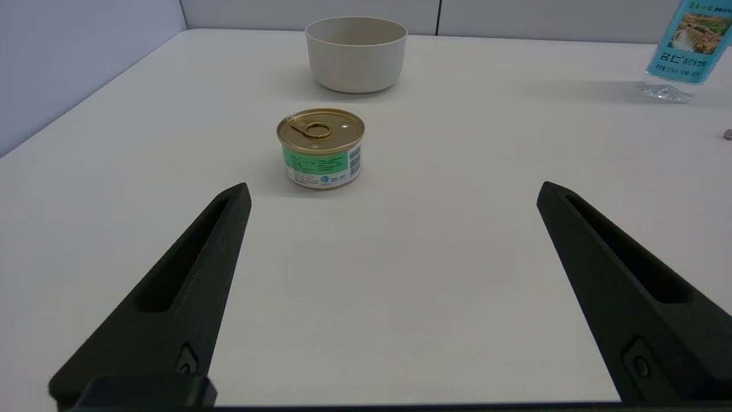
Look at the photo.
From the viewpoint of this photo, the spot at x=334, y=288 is 22.2 centimeters away.
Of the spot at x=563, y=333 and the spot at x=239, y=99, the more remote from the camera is the spot at x=239, y=99.
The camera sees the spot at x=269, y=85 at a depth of 44.0 centimeters.
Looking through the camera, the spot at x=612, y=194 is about 29.4 centimeters away.
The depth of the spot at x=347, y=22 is 45.3 centimeters.
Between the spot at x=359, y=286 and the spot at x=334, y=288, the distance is 1.5 centimeters.
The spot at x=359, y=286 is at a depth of 22.3 centimeters.
